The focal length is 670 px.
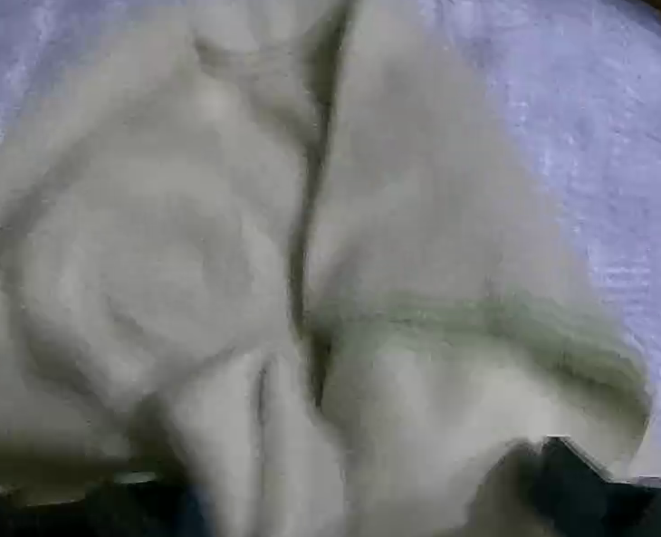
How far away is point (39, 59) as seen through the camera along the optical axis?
11.17 inches

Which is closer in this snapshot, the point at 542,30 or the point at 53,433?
the point at 53,433

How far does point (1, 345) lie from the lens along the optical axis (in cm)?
16.5

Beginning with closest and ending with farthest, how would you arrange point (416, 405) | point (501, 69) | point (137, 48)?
point (416, 405)
point (137, 48)
point (501, 69)

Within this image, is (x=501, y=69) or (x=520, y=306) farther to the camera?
(x=501, y=69)

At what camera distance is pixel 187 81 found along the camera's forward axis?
9.67 inches

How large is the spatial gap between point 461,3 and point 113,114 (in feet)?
0.673

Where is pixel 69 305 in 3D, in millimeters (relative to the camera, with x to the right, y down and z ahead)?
(-69, 9, 168)

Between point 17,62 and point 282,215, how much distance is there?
0.178 meters

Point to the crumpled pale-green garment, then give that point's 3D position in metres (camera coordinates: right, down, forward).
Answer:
(224, 231), at (-0.030, -0.010, 0.189)

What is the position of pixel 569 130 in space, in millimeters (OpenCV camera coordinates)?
(103, -61, 279)

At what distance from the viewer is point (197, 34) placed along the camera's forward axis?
0.840ft

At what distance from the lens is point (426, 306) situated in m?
0.167

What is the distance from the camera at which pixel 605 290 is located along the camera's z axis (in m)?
0.224

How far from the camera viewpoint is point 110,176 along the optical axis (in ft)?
0.655

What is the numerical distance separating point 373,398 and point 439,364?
1.8 cm

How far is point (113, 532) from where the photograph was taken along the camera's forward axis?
0.081 metres

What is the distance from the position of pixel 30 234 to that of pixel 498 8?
0.875 ft
